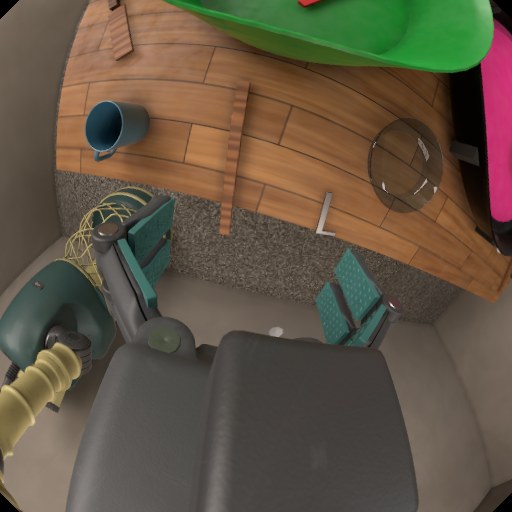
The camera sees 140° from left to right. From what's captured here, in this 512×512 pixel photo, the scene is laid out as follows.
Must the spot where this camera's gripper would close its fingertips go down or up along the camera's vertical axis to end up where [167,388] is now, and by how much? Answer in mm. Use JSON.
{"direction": "down", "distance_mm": 28}

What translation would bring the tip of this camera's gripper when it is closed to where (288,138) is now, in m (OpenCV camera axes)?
(0.067, -0.238, 0.241)

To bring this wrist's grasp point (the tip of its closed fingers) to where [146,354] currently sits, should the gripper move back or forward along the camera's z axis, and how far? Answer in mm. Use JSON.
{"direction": "back", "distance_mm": 97}

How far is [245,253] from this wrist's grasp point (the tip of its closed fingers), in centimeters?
125.9

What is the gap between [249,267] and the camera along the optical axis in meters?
1.456

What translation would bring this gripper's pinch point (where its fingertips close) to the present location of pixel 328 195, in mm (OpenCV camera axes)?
(161, -134, 297)

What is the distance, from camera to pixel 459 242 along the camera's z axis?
1.589 ft

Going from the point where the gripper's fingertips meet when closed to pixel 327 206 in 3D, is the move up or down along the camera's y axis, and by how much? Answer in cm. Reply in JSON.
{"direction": "up", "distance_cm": 11.2}

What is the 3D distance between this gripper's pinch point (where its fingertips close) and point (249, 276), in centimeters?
137.3

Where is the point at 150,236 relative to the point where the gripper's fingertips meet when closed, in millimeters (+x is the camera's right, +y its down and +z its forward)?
(-51, -9, -42)

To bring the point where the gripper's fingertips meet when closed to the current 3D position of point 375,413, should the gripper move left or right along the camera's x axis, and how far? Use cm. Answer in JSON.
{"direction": "right", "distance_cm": 1.8}

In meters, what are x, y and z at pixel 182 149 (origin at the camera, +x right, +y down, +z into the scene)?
(-0.157, -0.227, 0.390)

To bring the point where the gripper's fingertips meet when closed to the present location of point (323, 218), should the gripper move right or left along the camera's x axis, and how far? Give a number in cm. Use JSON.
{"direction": "right", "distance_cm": 15.7}

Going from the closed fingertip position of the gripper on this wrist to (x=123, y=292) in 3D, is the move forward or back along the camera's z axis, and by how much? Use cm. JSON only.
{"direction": "back", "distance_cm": 7.9}

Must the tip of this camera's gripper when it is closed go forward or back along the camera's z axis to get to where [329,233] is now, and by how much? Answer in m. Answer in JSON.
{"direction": "forward", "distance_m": 0.350}

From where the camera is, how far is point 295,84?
1.020 feet

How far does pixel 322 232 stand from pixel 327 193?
0.098 m

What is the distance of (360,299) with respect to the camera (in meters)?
0.104
